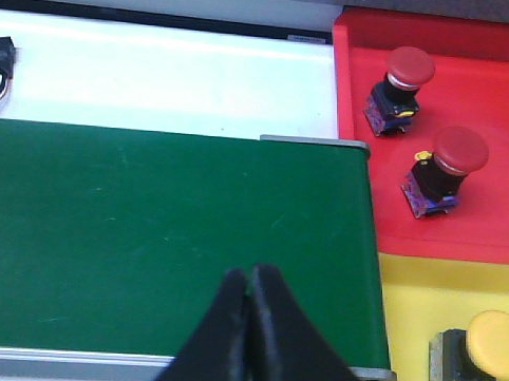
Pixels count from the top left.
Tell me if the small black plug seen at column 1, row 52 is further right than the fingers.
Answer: nope
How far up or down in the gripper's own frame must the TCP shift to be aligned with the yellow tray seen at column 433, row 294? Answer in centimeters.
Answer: 15 centimeters down
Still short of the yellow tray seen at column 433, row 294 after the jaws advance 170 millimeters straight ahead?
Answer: yep
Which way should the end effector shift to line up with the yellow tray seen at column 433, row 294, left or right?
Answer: right
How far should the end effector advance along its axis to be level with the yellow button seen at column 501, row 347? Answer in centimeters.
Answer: about 14 centimeters
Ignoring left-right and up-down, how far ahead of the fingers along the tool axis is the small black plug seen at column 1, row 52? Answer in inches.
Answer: about 14 inches
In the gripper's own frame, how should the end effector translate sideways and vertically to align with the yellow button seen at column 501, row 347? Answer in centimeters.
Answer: 13 centimeters to the right, 12 centimeters down
